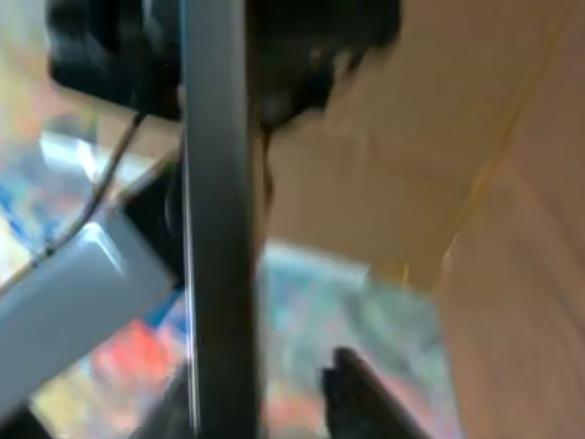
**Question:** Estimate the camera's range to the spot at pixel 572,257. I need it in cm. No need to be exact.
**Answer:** About 45 centimeters.

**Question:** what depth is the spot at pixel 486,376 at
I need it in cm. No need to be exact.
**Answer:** Close to 54 centimeters.

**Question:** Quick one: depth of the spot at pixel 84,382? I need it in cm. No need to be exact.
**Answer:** Around 108 centimeters.

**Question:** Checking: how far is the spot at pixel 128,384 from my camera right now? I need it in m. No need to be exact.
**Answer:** Approximately 1.06 meters.

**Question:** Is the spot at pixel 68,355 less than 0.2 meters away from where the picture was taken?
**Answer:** no

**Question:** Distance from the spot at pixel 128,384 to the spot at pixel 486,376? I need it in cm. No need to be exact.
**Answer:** Estimated: 80 centimeters.

